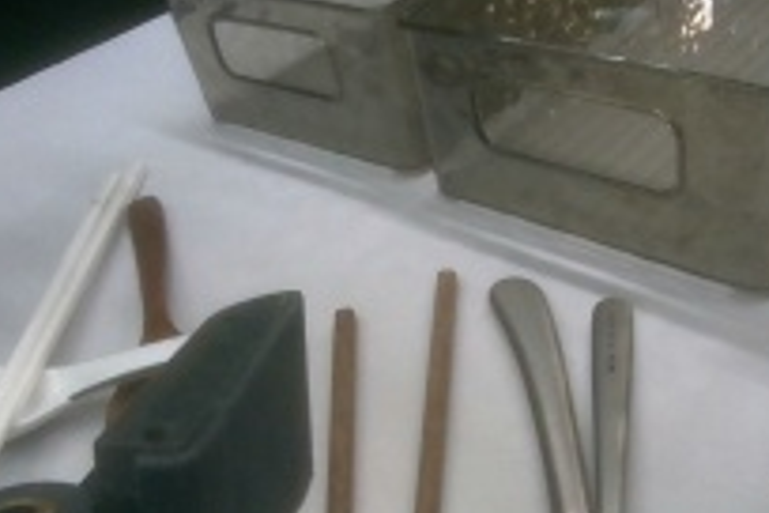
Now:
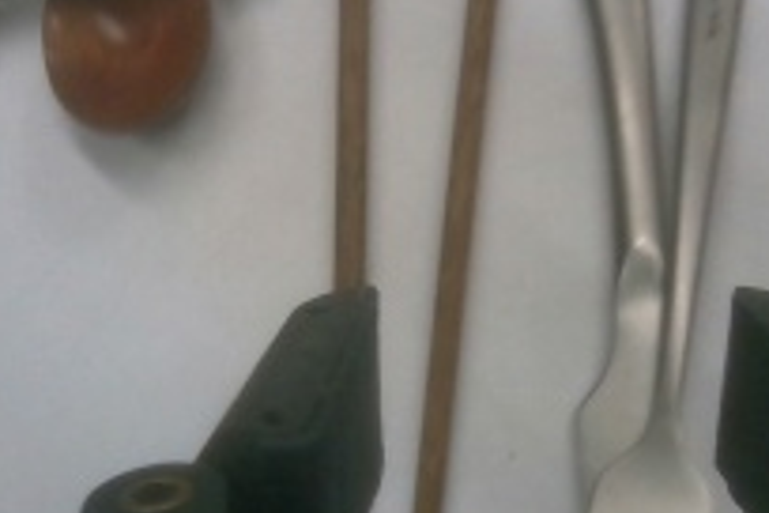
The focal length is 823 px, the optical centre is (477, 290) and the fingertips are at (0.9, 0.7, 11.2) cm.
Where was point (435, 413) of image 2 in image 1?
out of view
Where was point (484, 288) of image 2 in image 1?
out of view
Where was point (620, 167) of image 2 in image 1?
[551, 466]
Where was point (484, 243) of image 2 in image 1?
out of view
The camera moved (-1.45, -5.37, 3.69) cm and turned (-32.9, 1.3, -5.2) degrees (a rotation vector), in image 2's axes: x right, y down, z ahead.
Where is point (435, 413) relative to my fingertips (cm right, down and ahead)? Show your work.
Same point in image 1: out of view, so can't triangulate
Estimated depth ≈ 17.1 cm
Right of the camera = (x - centre x) * depth / focal length = (435 - 477) * 17.1 / 823 = -0.9 cm
Down from the camera = (y - centre y) * depth / focal length = (413 - 290) * 17.1 / 823 = 2.6 cm
From the fingertips = (right, down, depth) - fingertips = (-0.9, 2.6, 17.1) - (0.9, 0.7, 11.2) = (-1.8, 1.9, 5.9) cm
Would closing now pinch that exact spot? no
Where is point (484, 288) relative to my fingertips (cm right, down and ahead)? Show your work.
Same point in image 1: out of view, so can't triangulate
Estimated depth ≈ 17.9 cm
Right of the camera = (x - centre x) * depth / focal length = (484 - 477) * 17.9 / 823 = 0.2 cm
Down from the camera = (y - centre y) * depth / focal length = (288 - 290) * 17.9 / 823 = 0.0 cm
From the fingertips = (right, down, depth) - fingertips = (0.2, 0.0, 17.9) - (0.9, 0.7, 11.2) = (-0.7, -0.7, 6.7) cm
Would closing now pinch that exact spot? no
